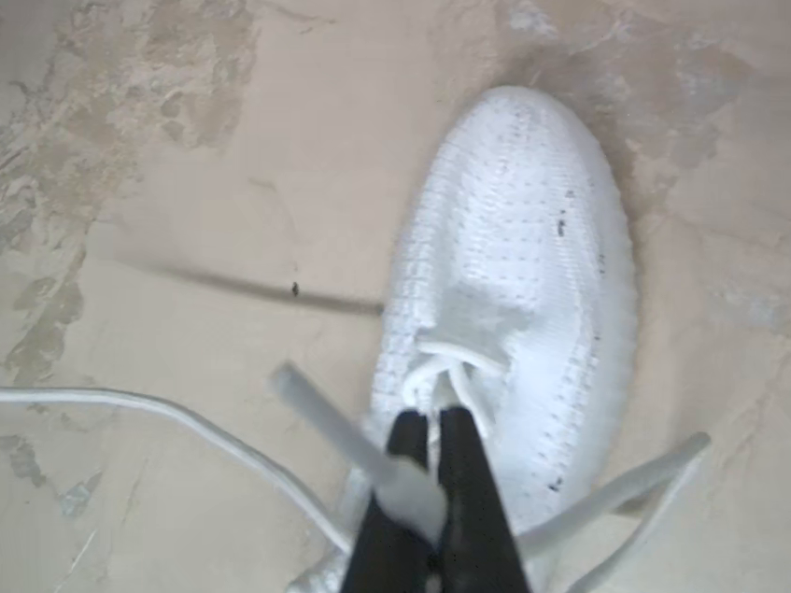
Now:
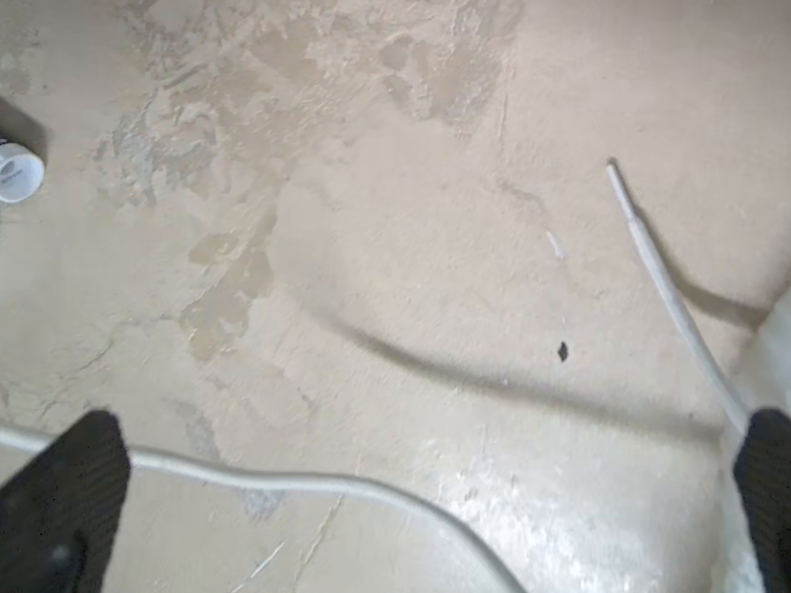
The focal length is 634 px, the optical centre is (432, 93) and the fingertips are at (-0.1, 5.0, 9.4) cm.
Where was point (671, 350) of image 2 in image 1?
[361, 264]
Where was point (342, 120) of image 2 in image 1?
[134, 163]
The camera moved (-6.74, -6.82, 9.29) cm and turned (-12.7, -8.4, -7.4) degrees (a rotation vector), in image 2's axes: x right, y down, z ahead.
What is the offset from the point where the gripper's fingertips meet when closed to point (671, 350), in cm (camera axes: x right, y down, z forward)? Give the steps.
Match in image 1: (361, 264)
Lens distortion: small
Corrected for the turn = (361, 264) rotated by (12.7, 8.4, 7.4) degrees = (443, 115)
Shift in y = 115 - 350 = -235 px
Pixels from centre = 115 - 93 = 22 px
Depth = (focal length * move down - pixels from centre * move ahead) / shift = (634 * (-6.82) - 22 * 9.29) / (-235) = (-4323.88 - 204.38) / (-235) = -4528.26 / (-235) = 19.3 cm
Right of the camera ≈ 7.3 cm
Down from the camera ≈ 7.3 cm
Offset = (right, down, depth) - fingertips = (7.3, 7.3, 19.3) - (-0.1, 5.0, 9.4) = (7.4, 2.3, 9.9) cm
Is that point where the fingertips would close? no
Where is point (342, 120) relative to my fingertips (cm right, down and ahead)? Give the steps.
Match in image 1: (134, 163)
Lens distortion: small
Corrected for the turn = (134, 163) rotated by (12.7, 8.4, 7.4) degrees = (242, -9)
Shift in y = -9 - 120 = -129 px
Pixels from centre = -9 - 93 = -102 px
Depth = (focal length * move down - pixels from centre * move ahead) / shift = (634 * (-6.82) - (-102) * 9.29) / (-129) = (-4323.88 - (-947.58)) / (-129) = -3376.3 / (-129) = 26.2 cm
Right of the camera = (x - centre x) * depth / focal length = (342 - 432) * 26.2 / 634 = -3.7 cm
Down from the camera = (y - centre y) * depth / focal length = (120 - 93) * 26.2 / 634 = 1.1 cm
Offset = (right, down, depth) - fingertips = (-3.7, 1.1, 26.2) - (-0.1, 5.0, 9.4) = (-3.6, -3.9, 16.8) cm
Is that point where the fingertips would close? no
